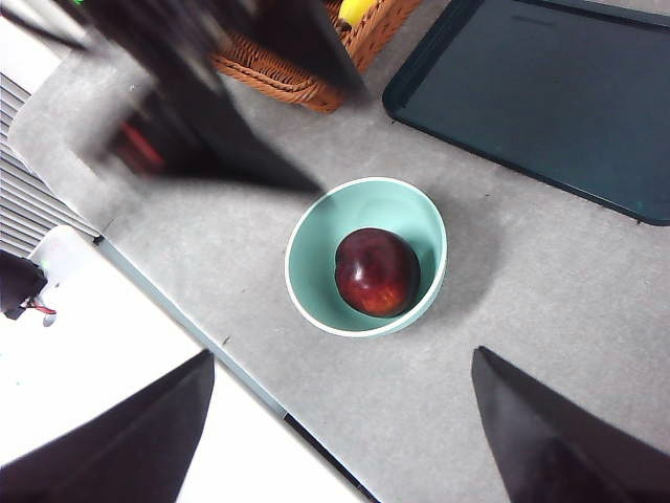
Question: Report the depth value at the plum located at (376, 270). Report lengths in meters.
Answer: Around 0.317 m.

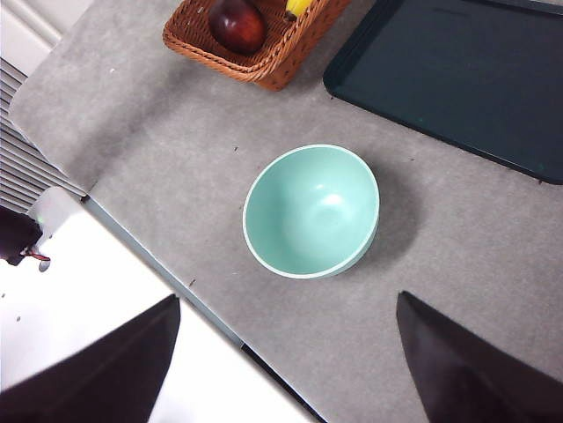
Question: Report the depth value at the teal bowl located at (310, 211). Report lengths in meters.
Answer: Around 0.376 m.

